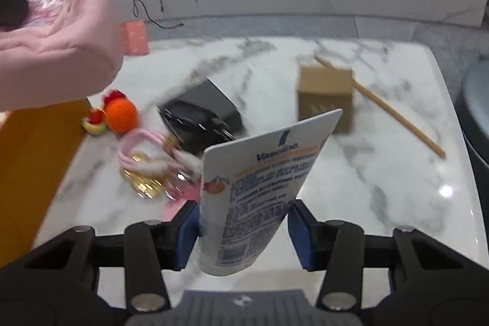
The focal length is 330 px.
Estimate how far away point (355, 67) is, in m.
0.421
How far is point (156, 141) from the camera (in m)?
0.363
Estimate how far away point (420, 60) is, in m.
0.418
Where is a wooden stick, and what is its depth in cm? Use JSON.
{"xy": [388, 109], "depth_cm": 35.6}
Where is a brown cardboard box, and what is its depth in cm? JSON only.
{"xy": [323, 90], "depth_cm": 31.4}
